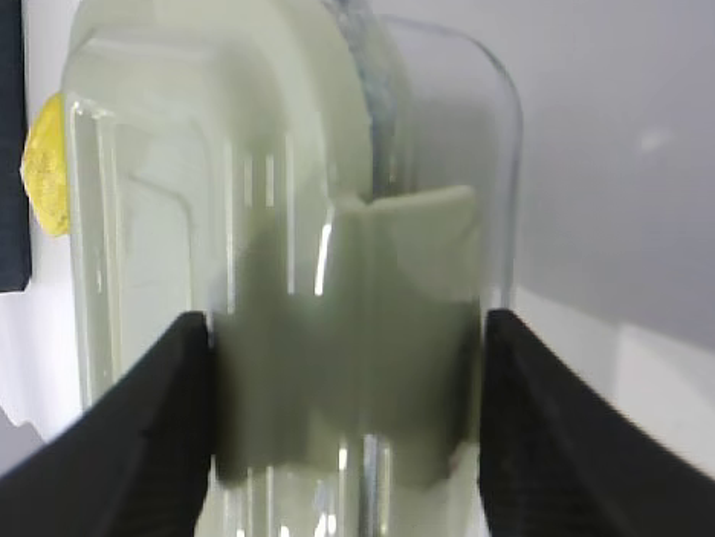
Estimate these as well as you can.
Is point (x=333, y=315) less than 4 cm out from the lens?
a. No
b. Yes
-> a
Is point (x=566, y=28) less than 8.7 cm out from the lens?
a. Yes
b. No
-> b
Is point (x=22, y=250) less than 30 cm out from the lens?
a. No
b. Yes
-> a
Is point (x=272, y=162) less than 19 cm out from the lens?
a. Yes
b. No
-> a
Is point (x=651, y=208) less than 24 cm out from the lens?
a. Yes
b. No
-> a
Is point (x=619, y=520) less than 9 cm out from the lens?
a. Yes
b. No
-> a
